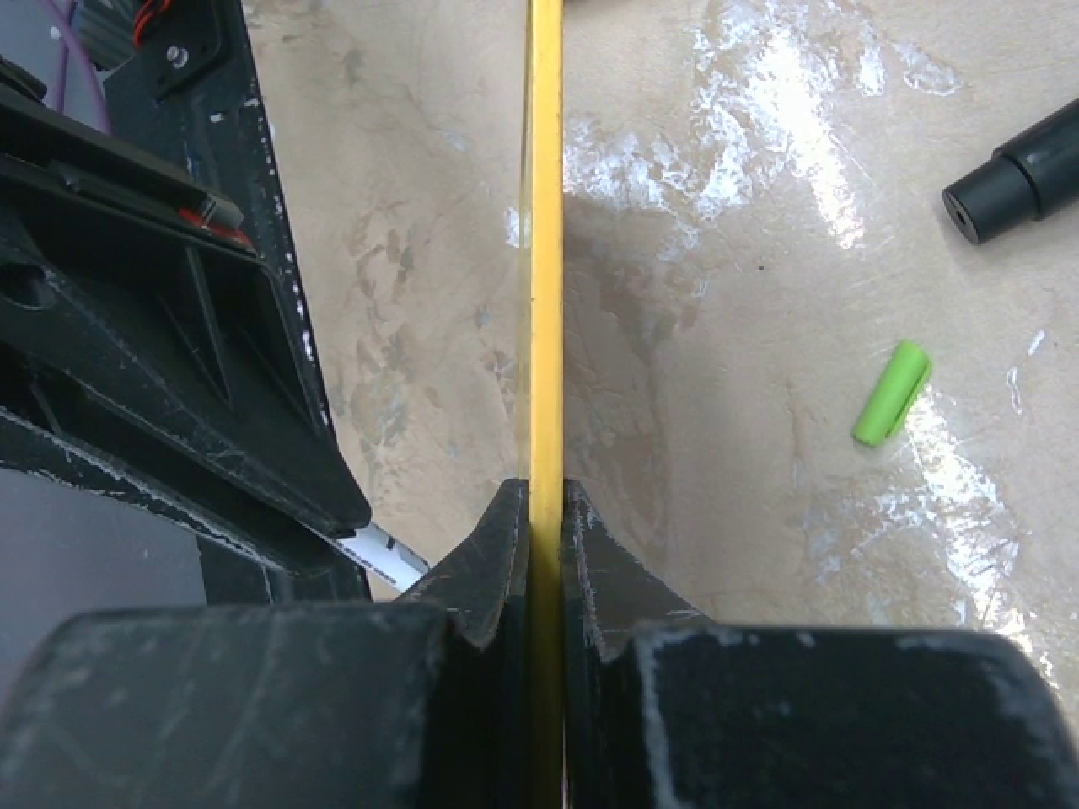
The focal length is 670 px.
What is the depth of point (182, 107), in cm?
43.8
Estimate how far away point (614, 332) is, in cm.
31.0
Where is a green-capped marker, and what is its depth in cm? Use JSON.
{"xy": [907, 369], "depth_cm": 25.3}
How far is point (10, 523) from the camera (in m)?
0.47
